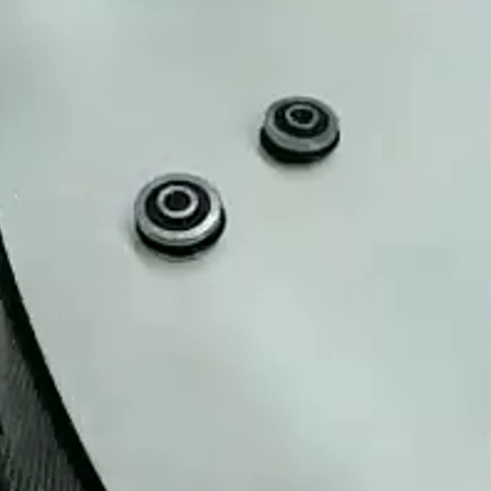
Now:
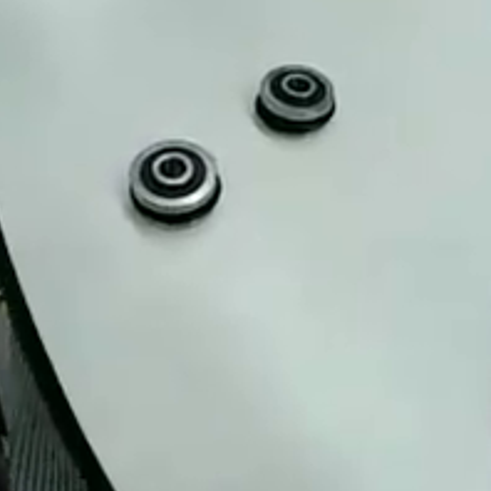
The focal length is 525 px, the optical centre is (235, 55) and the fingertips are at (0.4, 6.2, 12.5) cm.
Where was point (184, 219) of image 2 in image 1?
[188, 251]
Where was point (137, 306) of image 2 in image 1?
[145, 334]
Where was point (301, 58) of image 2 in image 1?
[304, 90]
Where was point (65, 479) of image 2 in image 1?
out of view
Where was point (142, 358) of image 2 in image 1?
[150, 384]
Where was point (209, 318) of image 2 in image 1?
[215, 344]
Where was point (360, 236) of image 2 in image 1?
[363, 260]
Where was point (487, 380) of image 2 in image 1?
out of view
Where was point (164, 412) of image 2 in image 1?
[172, 434]
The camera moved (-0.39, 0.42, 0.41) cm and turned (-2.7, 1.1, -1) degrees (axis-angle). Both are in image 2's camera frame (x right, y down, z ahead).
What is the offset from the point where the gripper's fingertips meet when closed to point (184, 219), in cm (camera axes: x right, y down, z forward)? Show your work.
Match in image 1: (188, 251)
Lens distortion: too large to triangulate
Depth ≈ 23.3 cm
Right of the camera ≈ -2.3 cm
Down from the camera ≈ 7.6 cm
Offset = (right, down, depth) - fingertips = (-2.3, 7.6, 23.3) - (0.4, 6.2, 12.5) = (-2.7, 1.4, 10.8) cm
Between the fingers? no
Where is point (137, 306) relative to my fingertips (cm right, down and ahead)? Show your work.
Match in image 1: (145, 334)
Lens distortion: too large to triangulate
Depth ≈ 20.2 cm
Right of the camera ≈ -4.1 cm
Down from the camera ≈ 10.7 cm
Offset = (right, down, depth) - fingertips = (-4.1, 10.7, 20.2) - (0.4, 6.2, 12.5) = (-4.5, 4.5, 7.7) cm
Between the fingers? no
